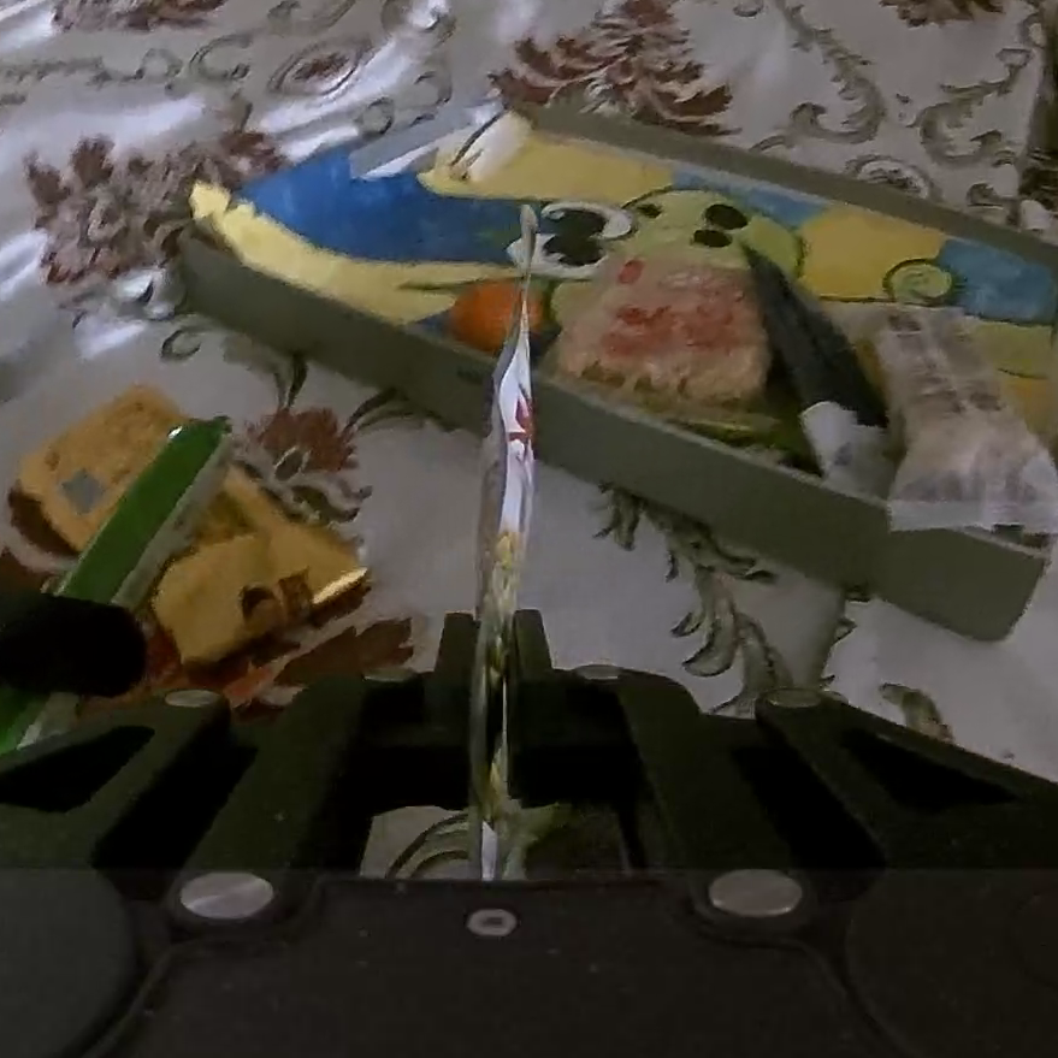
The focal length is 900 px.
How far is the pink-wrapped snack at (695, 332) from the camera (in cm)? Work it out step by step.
Real span: about 7.7 cm
Edges: (573, 311), (768, 345)
Apparent span = sqrt((768 - 573)^2 + (345 - 311)^2) = 198 px
Depth = focal length * real span / apparent span = 900 * 7.7 / 198 = 35.0 cm
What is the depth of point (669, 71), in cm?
59.5
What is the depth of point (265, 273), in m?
0.346
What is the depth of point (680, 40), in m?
0.606
